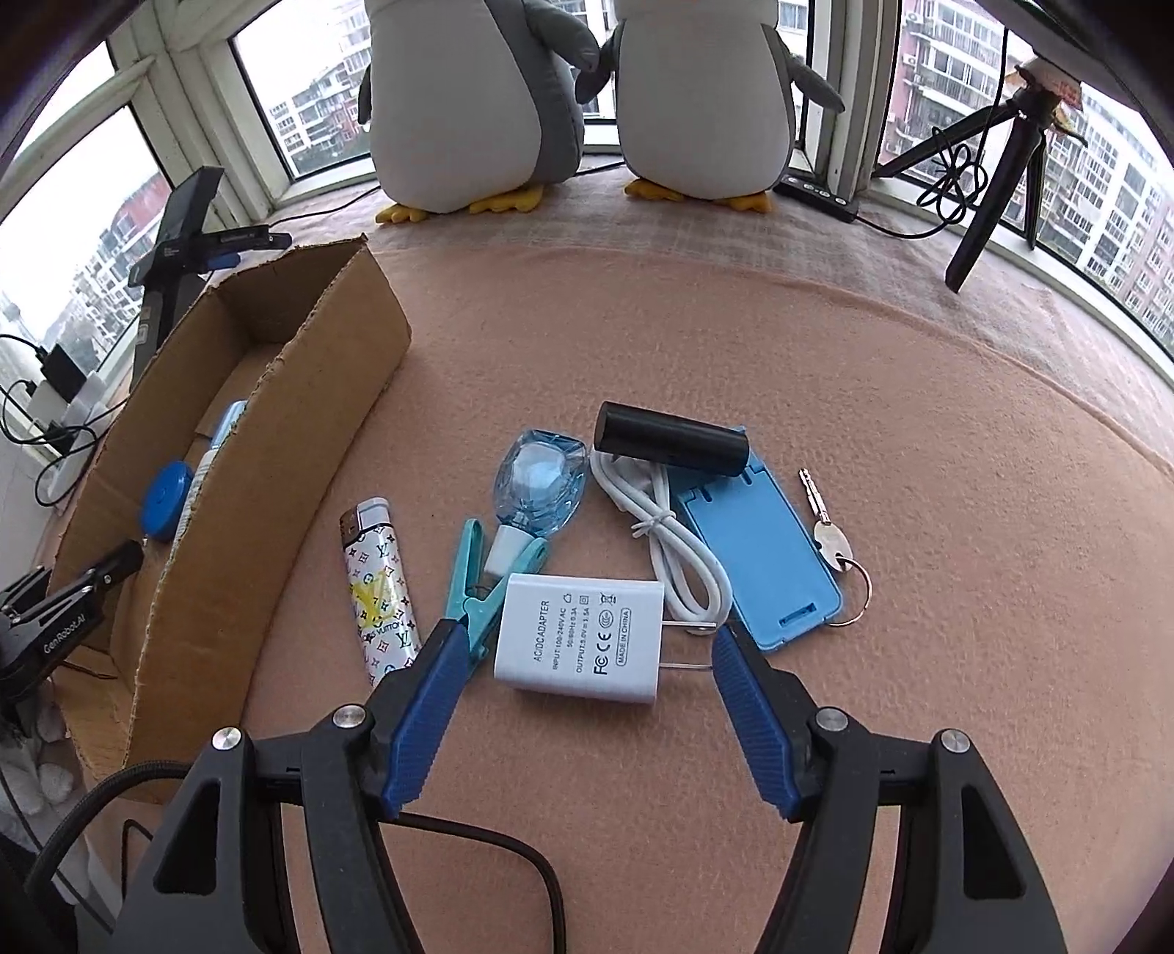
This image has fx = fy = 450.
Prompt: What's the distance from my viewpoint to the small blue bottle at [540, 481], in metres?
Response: 0.153 metres

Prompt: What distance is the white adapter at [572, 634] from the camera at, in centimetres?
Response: 12.2 centimetres

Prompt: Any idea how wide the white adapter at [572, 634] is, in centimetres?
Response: 4.5 centimetres

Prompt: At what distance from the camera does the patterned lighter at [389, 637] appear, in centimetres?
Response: 13.9 centimetres

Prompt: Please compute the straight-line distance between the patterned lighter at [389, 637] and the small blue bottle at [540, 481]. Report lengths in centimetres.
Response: 7.5 centimetres

